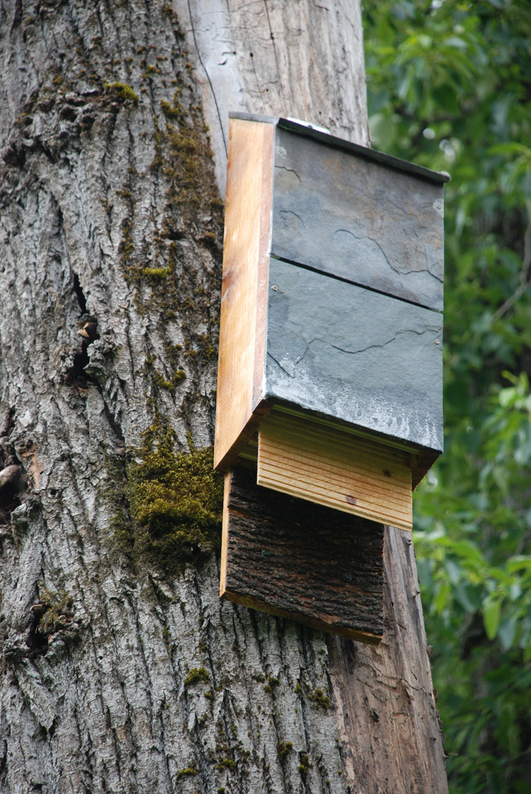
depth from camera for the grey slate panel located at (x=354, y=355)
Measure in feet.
About 4.3 feet

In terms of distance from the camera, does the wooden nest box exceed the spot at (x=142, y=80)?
Nope

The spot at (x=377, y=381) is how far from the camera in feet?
About 4.3 feet

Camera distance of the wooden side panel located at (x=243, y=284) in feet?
About 4.5 feet

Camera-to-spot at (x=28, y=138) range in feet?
About 5.1 feet

